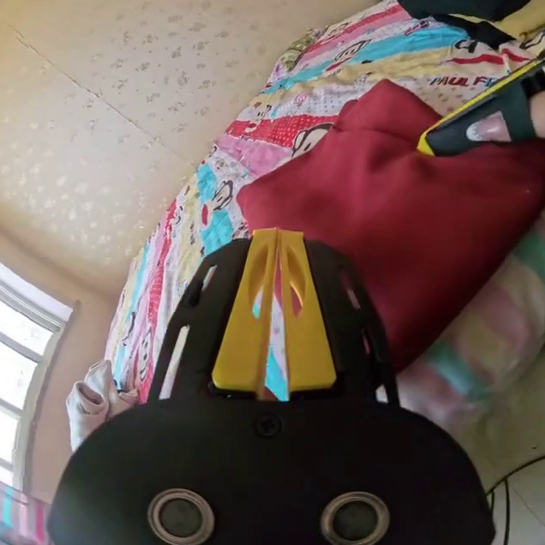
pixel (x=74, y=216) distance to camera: 62.4 inches
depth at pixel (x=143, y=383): 24.0 inches
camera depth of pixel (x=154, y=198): 66.5 inches
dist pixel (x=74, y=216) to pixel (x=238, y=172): 67.7 inches
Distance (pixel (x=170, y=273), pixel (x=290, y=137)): 23.7 inches
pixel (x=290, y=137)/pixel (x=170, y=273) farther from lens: Pixel (x=170, y=273)
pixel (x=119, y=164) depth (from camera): 57.7 inches
